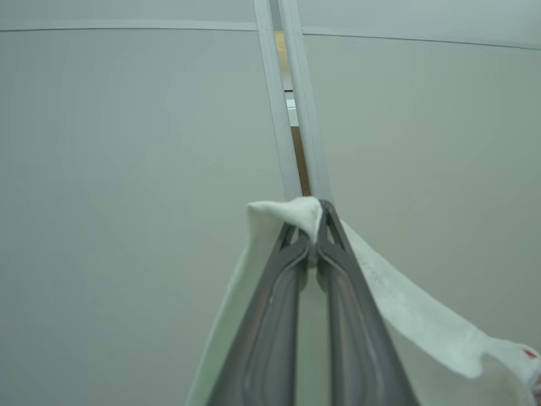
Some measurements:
[INFO] the pale partition wall near (112, 169) z distance from camera: 389 millimeters
[INFO] the surface at (28, 331) depth from viewpoint: 368 millimeters
[INFO] the surface at (18, 112) vs the surface at (519, 117) farther: The surface at (519, 117)
[INFO] viewer distance to the surface at (30, 370): 360 millimeters
[INFO] the surface at (464, 157) vs the surface at (132, 211) nearer: The surface at (132, 211)
[INFO] the surface at (227, 170) range from camera: 410 millimeters
